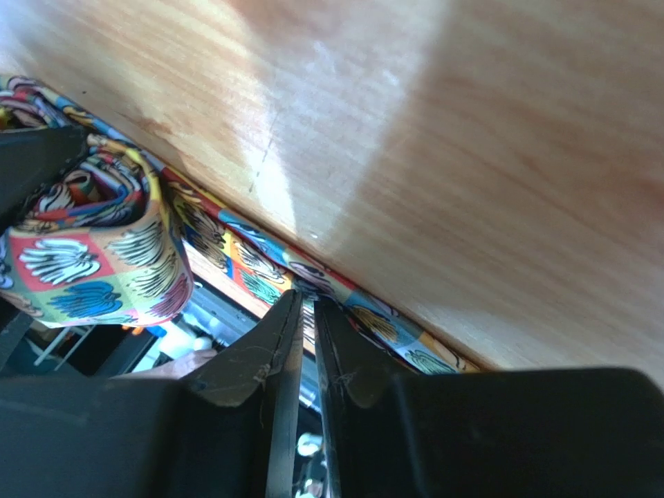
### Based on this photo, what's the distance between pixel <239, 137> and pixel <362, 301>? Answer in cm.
5.8 cm

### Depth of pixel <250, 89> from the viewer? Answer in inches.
2.9 in

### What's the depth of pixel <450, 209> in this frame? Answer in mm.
69 mm

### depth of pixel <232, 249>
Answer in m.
0.151 m

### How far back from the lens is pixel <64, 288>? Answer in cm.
12.4 cm

